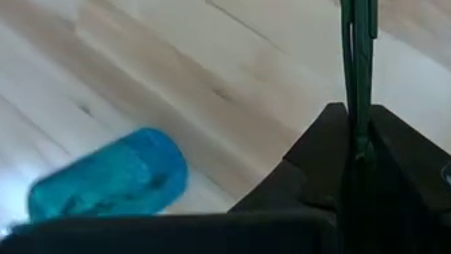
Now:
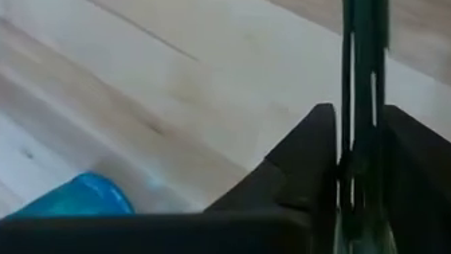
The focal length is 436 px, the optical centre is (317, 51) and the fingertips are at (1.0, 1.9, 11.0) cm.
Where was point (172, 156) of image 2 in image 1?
[235, 121]
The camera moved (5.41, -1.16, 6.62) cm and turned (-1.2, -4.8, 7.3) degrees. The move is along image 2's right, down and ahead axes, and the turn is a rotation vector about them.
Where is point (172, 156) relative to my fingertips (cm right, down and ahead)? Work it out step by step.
In image 1: (235, 121)
Lens distortion: small
With the camera's turn undone = (235, 121) rotated by (1.2, 4.8, -7.3) degrees = (281, 118)
Parallax in x = 281 - 172 = 109 px
Pixels from centre = 281 - 317 = -36 px
Depth = (focal length · move right - pixels from centre · move ahead) / parallax = (436 · 5.41 - (-36) · 6.62) / 109 = (2358.76 - (-238.32)) / 109 = 2597.08 / 109 = 23.8 cm
Right of the camera = (x - centre x) · depth / focal length = (172 - 317) · 23.8 / 436 = -7.9 cm
Down from the camera = (y - centre y) · depth / focal length = (156 - 51) · 23.8 / 436 = 5.7 cm
From the fingertips = (right, down, depth) - fingertips = (-7.9, 5.7, 23.8) - (1.0, 1.9, 11.0) = (-8.9, 3.8, 12.8) cm
Between the fingers? no
